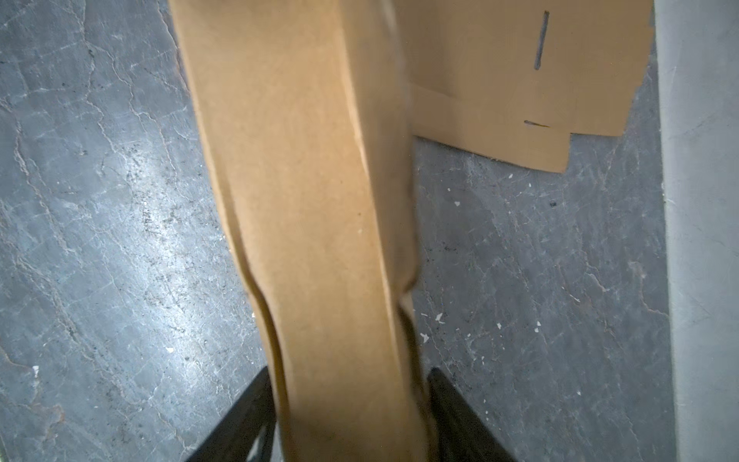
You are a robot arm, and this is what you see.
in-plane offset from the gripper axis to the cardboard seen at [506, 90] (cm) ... right 16.4 / up 8.9
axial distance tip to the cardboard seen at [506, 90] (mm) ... 239
